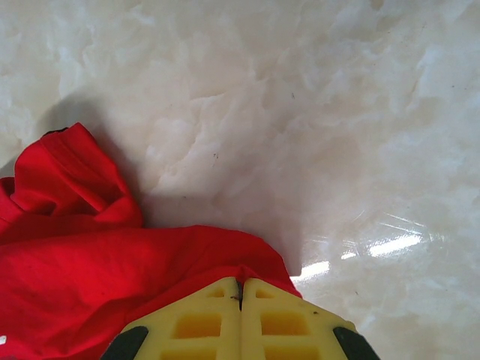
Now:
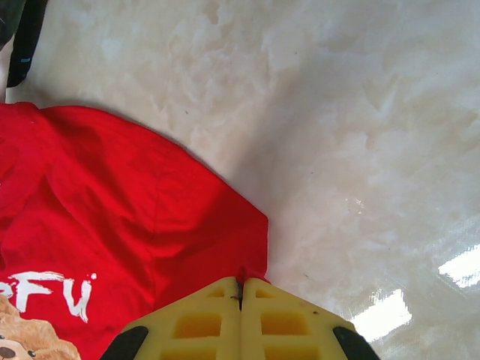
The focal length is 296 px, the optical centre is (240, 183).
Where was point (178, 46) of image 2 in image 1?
[314, 14]
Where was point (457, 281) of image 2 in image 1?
out of view
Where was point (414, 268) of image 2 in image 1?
[460, 310]
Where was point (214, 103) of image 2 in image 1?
[332, 100]
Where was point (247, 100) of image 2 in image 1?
[374, 113]
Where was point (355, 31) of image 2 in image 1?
out of view
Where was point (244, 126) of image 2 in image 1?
[358, 138]
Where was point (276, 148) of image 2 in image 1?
[383, 172]
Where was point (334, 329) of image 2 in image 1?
on the gripper
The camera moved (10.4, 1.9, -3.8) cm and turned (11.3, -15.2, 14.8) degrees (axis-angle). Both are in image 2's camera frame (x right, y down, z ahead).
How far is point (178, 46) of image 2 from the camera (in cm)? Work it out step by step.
In image 1: (314, 14)
Lens distortion: small
With the camera's turn undone = (314, 14) rotated by (-11.3, 15.2, -14.8) degrees = (353, 51)
Shift in x = 353 - 178 = 175 px
Pixels from centre = 353 - 240 = 113 px
Depth = (focal length * move right - pixels from centre * move ahead) / shift = (296 * 10.4 - 113 * (-3.8)) / 175 = (3078.4 - (-429.4)) / 175 = 3507.8 / 175 = 20.0 cm
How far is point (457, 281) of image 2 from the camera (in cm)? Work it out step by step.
In image 1: out of view, so can't triangulate
Estimated depth ≈ 15.5 cm
